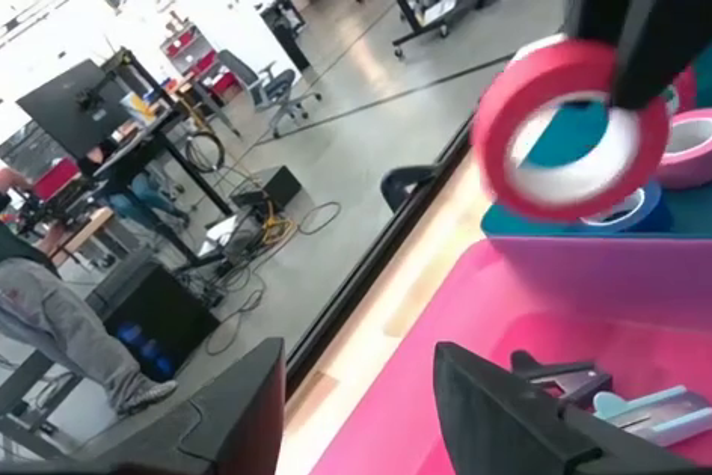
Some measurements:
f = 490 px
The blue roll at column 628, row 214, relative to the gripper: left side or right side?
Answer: Right.
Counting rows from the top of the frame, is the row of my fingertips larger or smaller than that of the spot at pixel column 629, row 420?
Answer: Smaller.
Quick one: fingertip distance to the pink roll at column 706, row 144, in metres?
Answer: Around 0.344 metres.
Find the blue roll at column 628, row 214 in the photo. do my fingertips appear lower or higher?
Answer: Lower.
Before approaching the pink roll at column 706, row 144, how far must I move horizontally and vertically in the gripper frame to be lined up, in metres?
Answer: 0.249 metres right, 0.029 metres up.
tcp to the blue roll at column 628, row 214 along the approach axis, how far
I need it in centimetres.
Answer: Around 22.4 centimetres.
